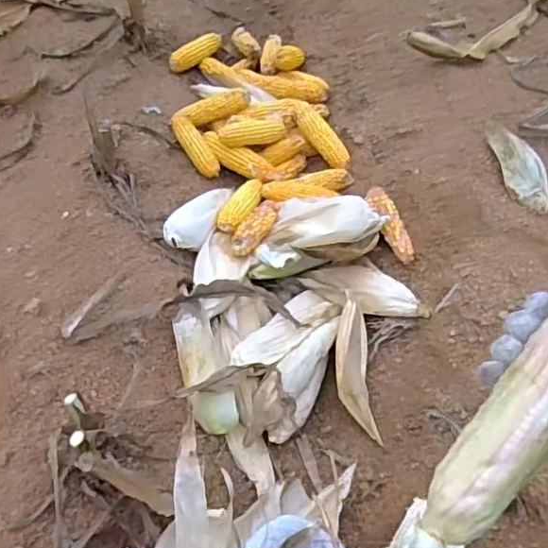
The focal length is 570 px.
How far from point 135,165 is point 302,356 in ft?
1.71

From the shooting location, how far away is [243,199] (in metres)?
1.01

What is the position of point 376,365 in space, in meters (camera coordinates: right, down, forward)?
(0.154, 0.138, 0.866)

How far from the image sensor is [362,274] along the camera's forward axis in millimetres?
925

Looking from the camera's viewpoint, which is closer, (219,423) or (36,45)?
(219,423)

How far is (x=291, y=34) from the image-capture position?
1446 mm

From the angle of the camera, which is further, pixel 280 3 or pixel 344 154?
pixel 280 3

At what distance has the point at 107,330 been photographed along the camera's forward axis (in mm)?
855

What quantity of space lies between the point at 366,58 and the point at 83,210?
0.70 m

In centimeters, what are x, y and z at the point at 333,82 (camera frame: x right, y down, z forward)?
(13.0, -42.3, 128.5)

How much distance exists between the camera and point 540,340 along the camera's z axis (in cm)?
37.9

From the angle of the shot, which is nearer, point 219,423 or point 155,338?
point 219,423

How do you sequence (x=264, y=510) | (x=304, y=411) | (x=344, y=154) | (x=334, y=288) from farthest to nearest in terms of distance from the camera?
(x=344, y=154), (x=334, y=288), (x=304, y=411), (x=264, y=510)

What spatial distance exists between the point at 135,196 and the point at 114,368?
0.34m

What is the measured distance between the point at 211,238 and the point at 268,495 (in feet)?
1.37

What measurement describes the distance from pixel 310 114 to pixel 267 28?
1.680 ft

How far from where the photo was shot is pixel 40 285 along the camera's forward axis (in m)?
0.85

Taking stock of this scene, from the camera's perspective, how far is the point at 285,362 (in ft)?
2.68

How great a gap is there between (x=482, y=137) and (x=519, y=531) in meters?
0.66

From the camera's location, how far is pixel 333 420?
0.85 m

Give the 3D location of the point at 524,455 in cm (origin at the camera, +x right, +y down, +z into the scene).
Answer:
(15.0, 10.9, 34.5)

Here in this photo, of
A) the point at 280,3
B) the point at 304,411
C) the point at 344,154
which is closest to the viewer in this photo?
the point at 304,411

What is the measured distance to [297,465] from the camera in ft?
2.65
